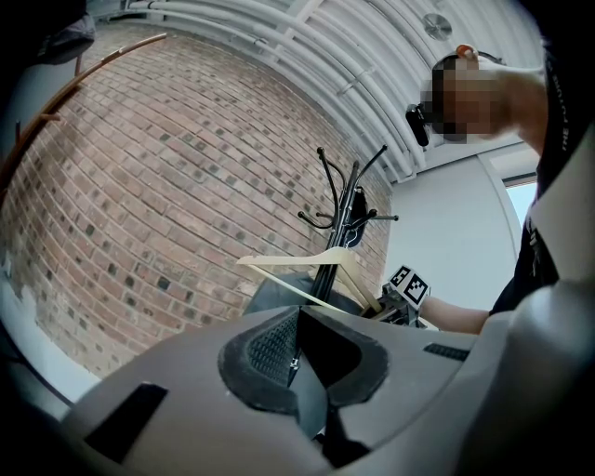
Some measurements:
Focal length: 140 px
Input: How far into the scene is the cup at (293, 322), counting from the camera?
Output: not in view
Input: How far does the point at (298, 232) sit from the point at (417, 277)?
Output: 52.0 cm
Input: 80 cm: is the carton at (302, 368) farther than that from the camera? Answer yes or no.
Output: not in frame
Input: Point to a rack.
Output: (344, 218)
Input: How far do you reckon the point at (338, 234) is from the point at (338, 135)?
Output: 106.5 cm
